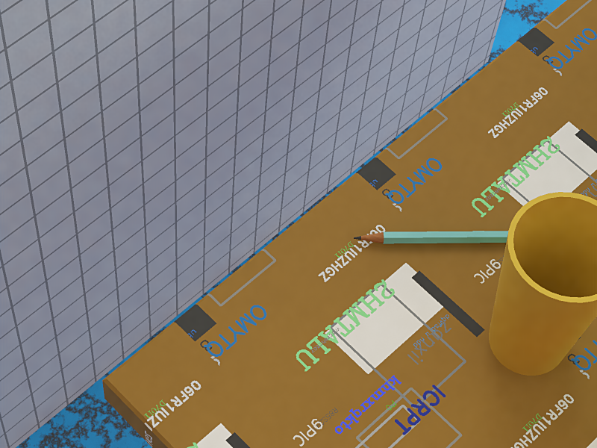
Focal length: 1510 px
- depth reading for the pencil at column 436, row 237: 0.907 metres
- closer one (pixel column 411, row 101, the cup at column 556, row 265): the cup at column 556, row 265
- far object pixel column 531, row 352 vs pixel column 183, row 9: pixel column 183, row 9
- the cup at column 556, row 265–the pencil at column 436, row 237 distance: 0.084 metres
